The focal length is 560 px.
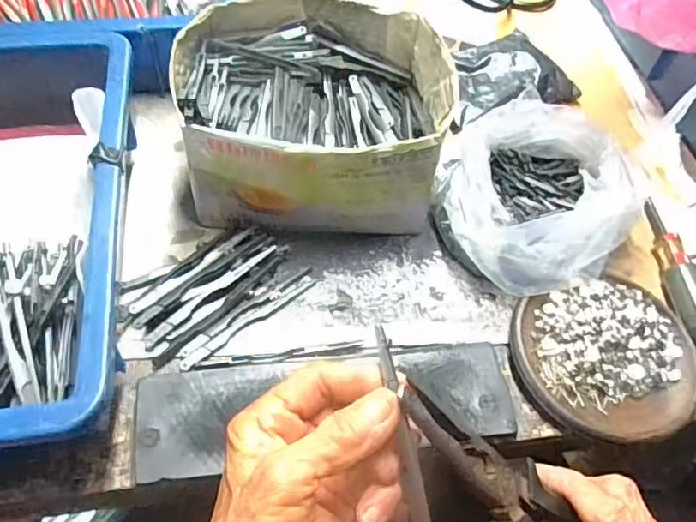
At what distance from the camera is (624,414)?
13.51 inches

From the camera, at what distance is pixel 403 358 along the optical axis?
0.35 meters

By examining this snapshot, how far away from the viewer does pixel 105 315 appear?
278 mm

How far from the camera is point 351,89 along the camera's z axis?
404 mm

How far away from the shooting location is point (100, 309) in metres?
0.28

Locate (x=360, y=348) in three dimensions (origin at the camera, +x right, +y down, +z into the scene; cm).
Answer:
(0.8, 5.5, 35.4)

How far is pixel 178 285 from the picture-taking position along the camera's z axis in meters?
0.36

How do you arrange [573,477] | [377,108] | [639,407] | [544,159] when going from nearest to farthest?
[573,477], [639,407], [377,108], [544,159]

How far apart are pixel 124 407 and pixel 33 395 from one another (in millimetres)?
57

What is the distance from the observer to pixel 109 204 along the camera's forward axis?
0.32 meters

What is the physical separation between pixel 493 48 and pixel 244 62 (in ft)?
0.79

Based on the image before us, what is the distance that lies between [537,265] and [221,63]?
252 mm

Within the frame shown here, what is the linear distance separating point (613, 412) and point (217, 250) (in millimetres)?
268

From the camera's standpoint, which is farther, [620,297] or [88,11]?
[88,11]

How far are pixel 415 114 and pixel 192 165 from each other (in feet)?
0.52

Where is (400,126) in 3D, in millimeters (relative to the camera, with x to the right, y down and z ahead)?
(36, -94, 389)

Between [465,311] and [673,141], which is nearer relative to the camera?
[465,311]

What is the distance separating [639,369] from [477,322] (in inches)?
3.91

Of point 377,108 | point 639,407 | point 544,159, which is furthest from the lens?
point 544,159

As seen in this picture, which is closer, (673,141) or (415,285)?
(415,285)

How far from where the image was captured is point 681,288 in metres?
0.39

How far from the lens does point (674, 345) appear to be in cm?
36.3

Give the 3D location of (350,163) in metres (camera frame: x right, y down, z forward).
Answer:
(0.001, -0.058, 0.330)
